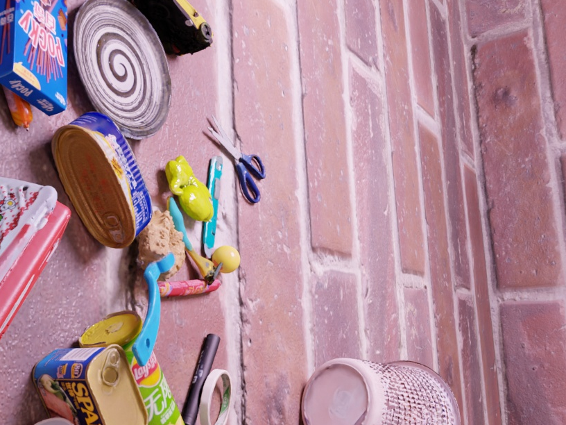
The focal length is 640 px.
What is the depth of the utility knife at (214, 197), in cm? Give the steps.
Edge pixels: (216, 156), (206, 256)
Real span across the view: about 14.6 cm
Apparent span = sqrt((216 - 206)^2 + (256 - 156)^2) = 100 px
Depth = focal length * real span / apparent span = 640 * 14.6 / 100 = 93.4 cm
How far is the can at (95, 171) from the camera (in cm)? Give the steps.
Edge pixels: (73, 120), (129, 244)
Real span across the view: about 14.9 cm
Apparent span = sqrt((129 - 73)^2 + (244 - 120)^2) = 136 px
Depth = focal length * real span / apparent span = 640 * 14.9 / 136 = 70.1 cm
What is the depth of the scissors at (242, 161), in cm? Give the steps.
Edge pixels: (208, 117), (259, 200)
Real span across the view: about 15.2 cm
Apparent span = sqrt((259 - 208)^2 + (200 - 117)^2) = 97 px
Depth = focal length * real span / apparent span = 640 * 15.2 / 97 = 100.3 cm
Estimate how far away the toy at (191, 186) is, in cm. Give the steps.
Edge pixels: (171, 160), (208, 221)
Real span across the view: about 9.7 cm
Apparent span = sqrt((208 - 171)^2 + (221 - 160)^2) = 71 px
Depth = focal length * real span / apparent span = 640 * 9.7 / 71 = 87.4 cm
